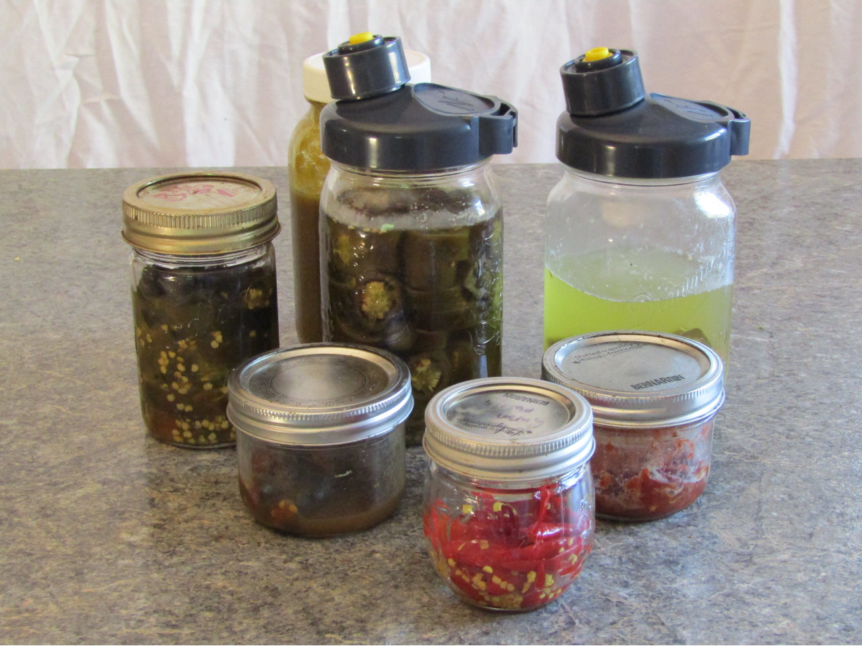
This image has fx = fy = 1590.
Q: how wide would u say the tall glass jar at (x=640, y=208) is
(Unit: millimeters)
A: 94 millimeters
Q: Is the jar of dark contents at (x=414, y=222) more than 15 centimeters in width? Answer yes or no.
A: no
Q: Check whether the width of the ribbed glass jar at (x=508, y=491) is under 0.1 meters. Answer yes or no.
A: yes
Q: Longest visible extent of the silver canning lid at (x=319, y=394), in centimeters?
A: 8.2 centimeters
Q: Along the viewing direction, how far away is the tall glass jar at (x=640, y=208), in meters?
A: 0.815 meters
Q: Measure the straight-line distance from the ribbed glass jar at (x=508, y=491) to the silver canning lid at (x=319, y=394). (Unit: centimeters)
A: 11.1 centimeters
